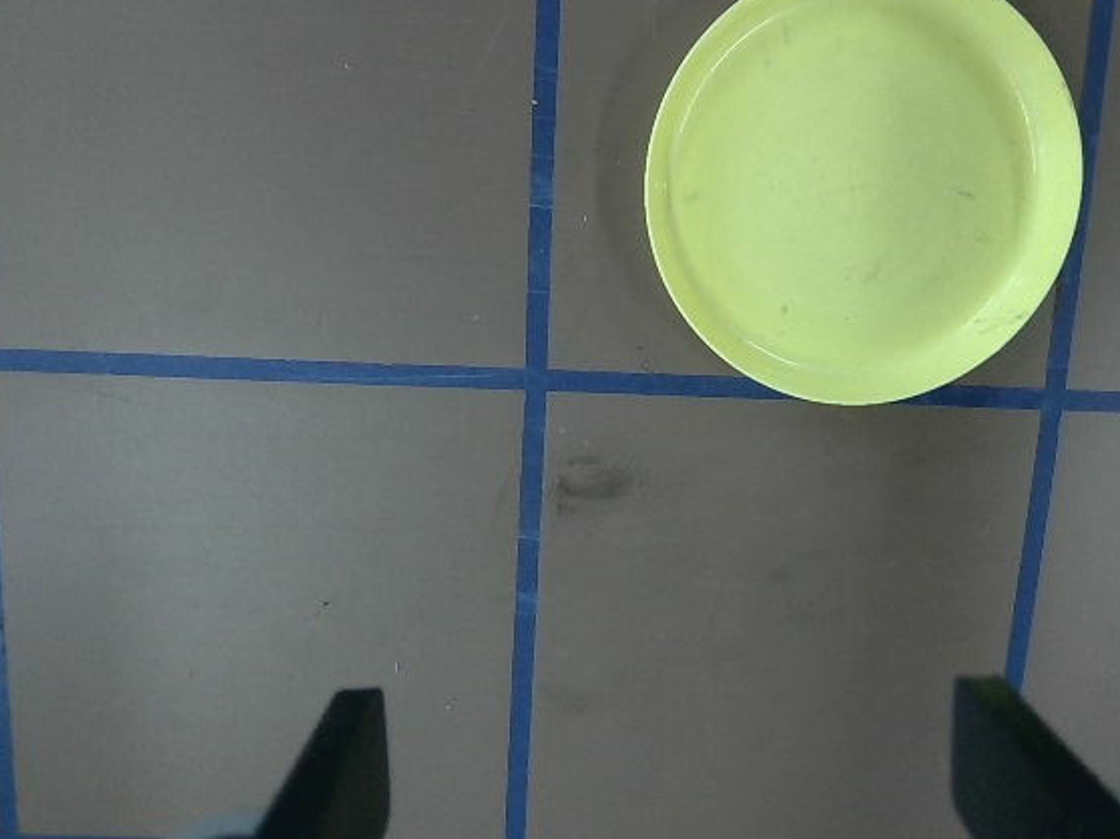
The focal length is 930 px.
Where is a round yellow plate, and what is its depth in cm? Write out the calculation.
Pixel: (866, 157)
Endpoints: (704, 338), (1023, 19)
Span in the image = sqrt((1023 - 704)^2 + (338 - 19)^2) = 451 px
Real span ≈ 18.4 cm
Distance = focal length * real span / span in the image = 930 * 18.4 / 451 = 37.9 cm
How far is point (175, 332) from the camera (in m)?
0.404
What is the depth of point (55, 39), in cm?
38.0
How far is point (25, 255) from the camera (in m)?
0.395
